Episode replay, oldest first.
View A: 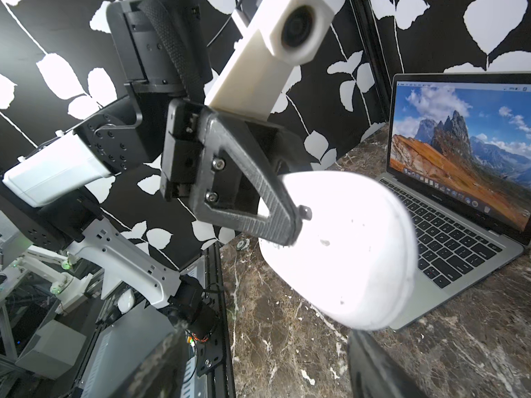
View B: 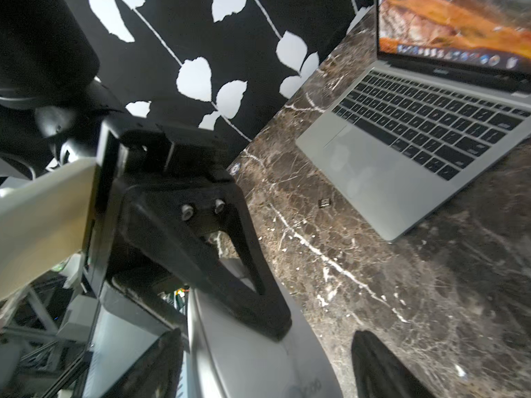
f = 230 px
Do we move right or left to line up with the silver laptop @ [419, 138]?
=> right
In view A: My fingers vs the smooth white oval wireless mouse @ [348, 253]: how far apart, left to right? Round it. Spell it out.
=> three centimetres right
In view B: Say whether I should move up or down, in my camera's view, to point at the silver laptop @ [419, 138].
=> up
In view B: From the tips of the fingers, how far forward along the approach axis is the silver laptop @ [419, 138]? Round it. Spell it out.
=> twenty-six centimetres
